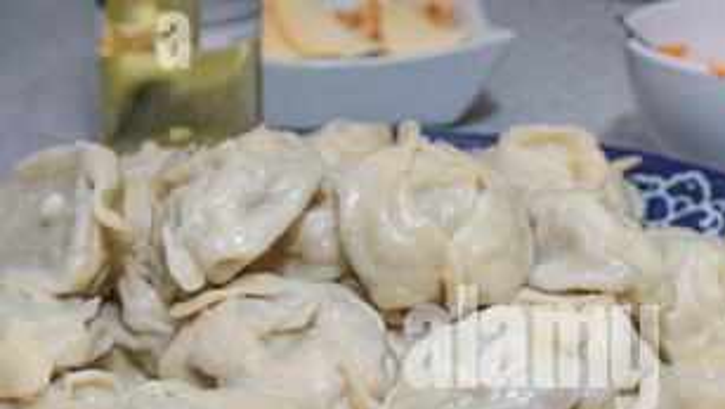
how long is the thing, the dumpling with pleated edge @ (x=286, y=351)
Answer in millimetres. 67
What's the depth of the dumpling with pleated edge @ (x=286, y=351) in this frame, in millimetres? 692
